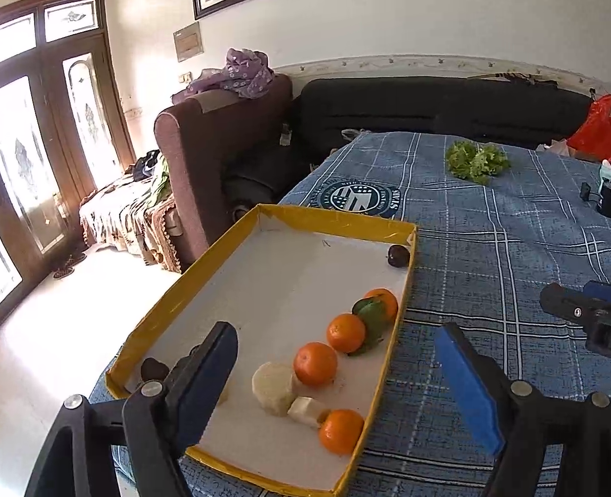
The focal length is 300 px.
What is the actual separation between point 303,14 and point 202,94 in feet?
2.997

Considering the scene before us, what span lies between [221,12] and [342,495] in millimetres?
2537

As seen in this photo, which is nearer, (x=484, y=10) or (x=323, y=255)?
(x=323, y=255)

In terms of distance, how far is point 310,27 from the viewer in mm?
1559

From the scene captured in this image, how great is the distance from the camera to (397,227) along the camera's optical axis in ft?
1.188

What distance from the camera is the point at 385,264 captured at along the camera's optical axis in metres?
0.358

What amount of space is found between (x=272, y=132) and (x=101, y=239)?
64.23 inches

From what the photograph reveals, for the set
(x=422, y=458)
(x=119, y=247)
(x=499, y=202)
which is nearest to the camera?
(x=422, y=458)

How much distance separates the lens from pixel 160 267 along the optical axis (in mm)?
1806

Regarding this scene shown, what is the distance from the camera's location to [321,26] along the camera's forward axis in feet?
5.028

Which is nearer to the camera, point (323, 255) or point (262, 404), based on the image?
point (262, 404)

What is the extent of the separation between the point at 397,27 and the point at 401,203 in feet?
5.053

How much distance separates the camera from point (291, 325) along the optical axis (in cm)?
30.1

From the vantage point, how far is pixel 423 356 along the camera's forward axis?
9.76 inches

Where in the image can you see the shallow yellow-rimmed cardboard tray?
(400,301)

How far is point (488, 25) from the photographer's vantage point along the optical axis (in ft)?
3.633

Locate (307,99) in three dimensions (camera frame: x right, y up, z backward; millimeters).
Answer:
(-4, 880, -1654)

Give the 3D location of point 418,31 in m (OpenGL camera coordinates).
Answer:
(0.611, 1.240, -1.321)

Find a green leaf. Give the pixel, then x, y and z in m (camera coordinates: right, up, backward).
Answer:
[367,310], at (0.056, -0.057, -0.271)
